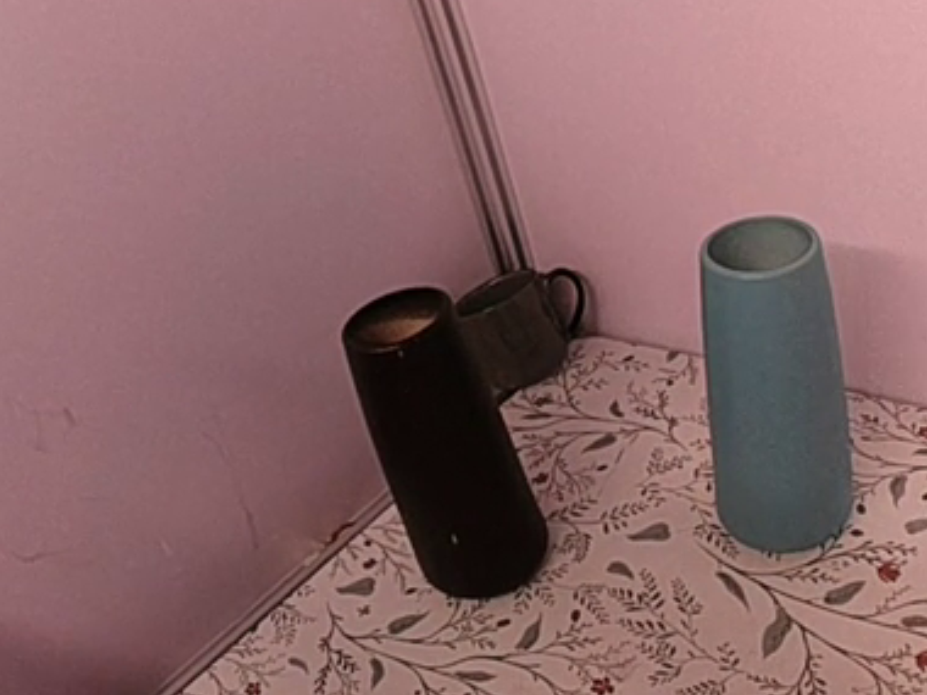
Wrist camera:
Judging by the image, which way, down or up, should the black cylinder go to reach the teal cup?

up

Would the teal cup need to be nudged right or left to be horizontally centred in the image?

left

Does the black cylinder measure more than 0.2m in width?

no

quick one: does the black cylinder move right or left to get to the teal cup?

right

